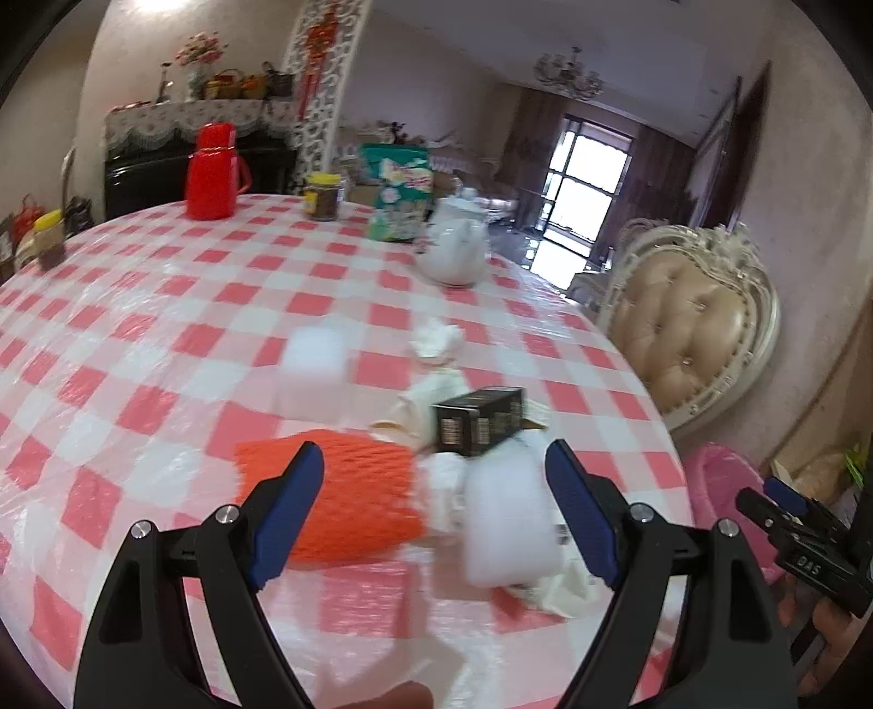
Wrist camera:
### If this photo were flipped horizontally, left to right, would the white teapot be on the right or left side of the white foam block at pixel 314,362?
[1] right [2] left
2

### If this photo were mirrored horizontally, which would appear on the left, the white teapot or the yellow-lidded jar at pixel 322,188?
[1] the white teapot [2] the yellow-lidded jar
1

### If a label said the white teapot is longer than the white foam block at pixel 314,362, would the label be inaccurate?
[1] yes [2] no
2

### Which would need the larger protective sleeve, the white teapot or the white foam block at pixel 314,362?
[1] the white teapot [2] the white foam block
1

### With view-space z negative in front of the camera, would the white foam block at pixel 314,362 or the yellow-lidded jar have a z of smaller magnitude? Choose the yellow-lidded jar or the white foam block at pixel 314,362.
[1] the yellow-lidded jar [2] the white foam block
2

